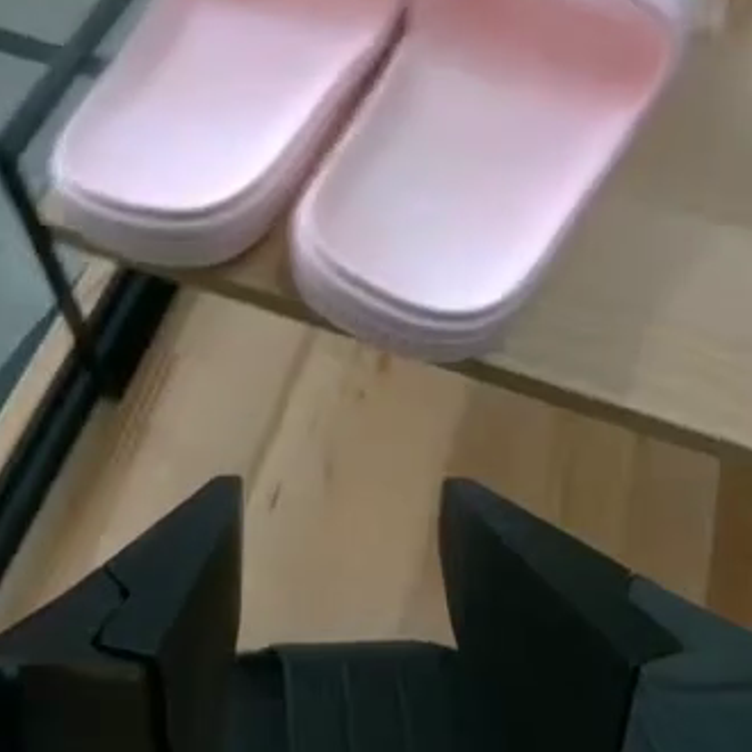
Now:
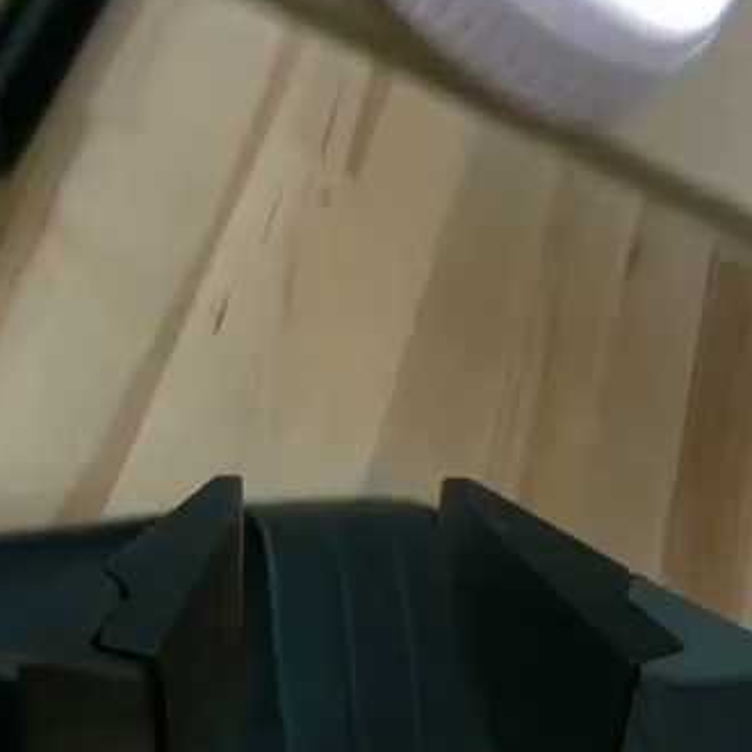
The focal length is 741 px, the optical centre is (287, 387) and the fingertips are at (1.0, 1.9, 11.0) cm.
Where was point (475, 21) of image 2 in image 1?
[348, 312]
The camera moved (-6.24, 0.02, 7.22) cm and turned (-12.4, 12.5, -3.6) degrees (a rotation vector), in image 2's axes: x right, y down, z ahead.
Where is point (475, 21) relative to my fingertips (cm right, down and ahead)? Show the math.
In image 1: (348, 312)
Lens distortion: small
Without the rotation = (348, 312) rotated by (12.4, -12.5, 3.6) degrees = (194, 141)
Disparity in x = 194 - 475 = -281 px
Pixels from centre = 194 - 287 = -93 px
Depth = (focal length × move right - pixels from centre × move ahead) / disparity = (741 × (-6.24) - (-93) × 7.22) / (-281) = (-4623.84 - (-671.46)) / (-281) = -3952.38 / (-281) = 14.1 cm
Right of the camera = (x - centre x) × depth / focal length = (475 - 287) × 14.1 / 741 = 3.6 cm
Down from the camera = (y - centre y) × depth / focal length = (21 - 387) × 14.1 / 741 = -7.0 cm
From the fingertips = (right, down, depth) - fingertips = (3.6, -7.0, 14.1) - (1.0, 1.9, 11.0) = (2.6, -8.9, 3.1) cm
Would closing now pinch that exact spot? no
